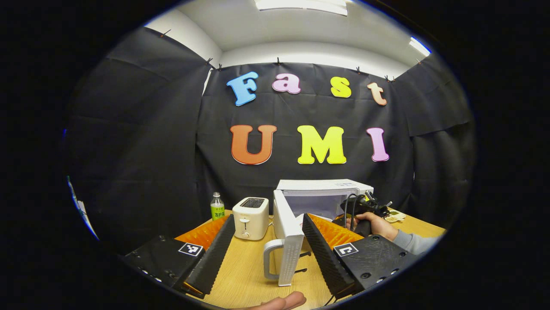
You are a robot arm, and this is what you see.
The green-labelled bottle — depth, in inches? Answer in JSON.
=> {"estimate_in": 19.5}
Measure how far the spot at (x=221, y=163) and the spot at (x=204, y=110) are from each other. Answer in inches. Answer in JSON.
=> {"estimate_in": 19.4}
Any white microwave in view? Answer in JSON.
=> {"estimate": true}
